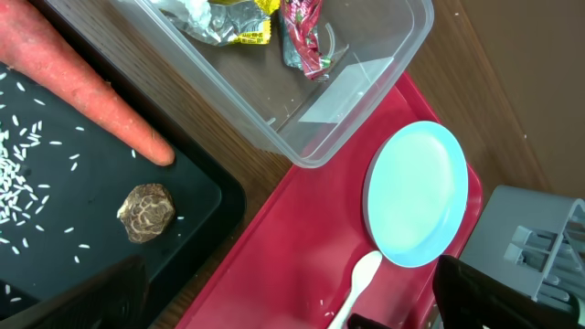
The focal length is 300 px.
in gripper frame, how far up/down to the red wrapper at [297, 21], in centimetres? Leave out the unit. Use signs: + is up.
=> 7.2
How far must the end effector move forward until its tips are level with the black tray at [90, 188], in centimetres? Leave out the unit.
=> 12.2
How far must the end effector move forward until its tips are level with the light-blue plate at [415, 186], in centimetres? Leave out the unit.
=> 27.0
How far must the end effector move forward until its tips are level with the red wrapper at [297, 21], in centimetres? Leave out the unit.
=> 24.0
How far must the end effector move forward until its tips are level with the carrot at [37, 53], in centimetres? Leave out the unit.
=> 11.8
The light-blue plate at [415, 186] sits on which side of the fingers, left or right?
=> right
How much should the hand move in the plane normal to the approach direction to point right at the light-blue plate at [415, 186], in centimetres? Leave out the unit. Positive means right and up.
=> (16.2, -12.6)
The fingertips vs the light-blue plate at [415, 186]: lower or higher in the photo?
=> lower
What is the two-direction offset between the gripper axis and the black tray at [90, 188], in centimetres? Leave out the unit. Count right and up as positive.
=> (-15.5, -4.3)
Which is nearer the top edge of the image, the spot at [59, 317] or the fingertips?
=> the fingertips
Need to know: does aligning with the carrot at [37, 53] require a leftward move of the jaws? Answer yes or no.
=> yes
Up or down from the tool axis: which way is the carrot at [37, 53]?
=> up
